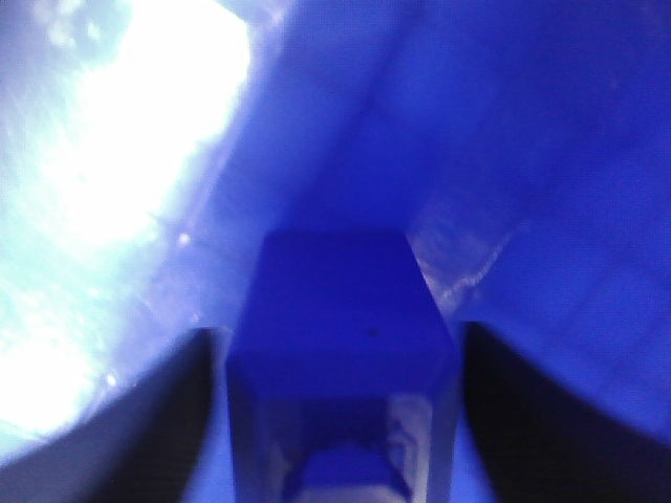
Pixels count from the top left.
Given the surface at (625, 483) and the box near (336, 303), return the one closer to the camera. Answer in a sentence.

It's the surface at (625, 483).

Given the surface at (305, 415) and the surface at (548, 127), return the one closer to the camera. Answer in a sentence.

It's the surface at (305, 415).

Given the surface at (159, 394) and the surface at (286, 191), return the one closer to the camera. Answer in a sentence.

It's the surface at (159, 394).

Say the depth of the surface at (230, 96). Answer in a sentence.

The camera is 15.0 centimetres from the surface at (230, 96).

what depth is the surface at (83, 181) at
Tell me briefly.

15.5 centimetres or so.

